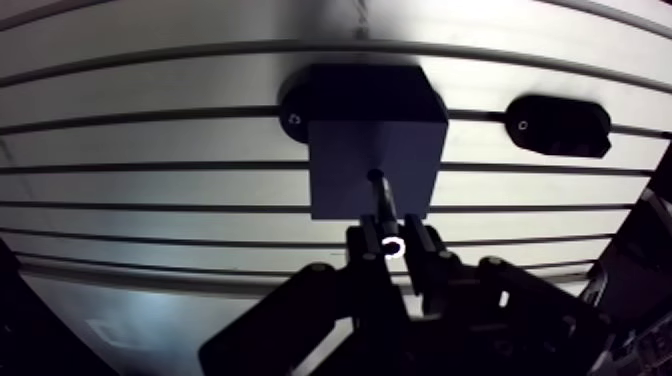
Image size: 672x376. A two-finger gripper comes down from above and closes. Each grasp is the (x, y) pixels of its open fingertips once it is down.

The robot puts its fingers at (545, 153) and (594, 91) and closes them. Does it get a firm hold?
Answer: Yes

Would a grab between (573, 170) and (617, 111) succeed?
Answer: No

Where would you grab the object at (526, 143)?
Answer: [[529, 158], [540, 95]]

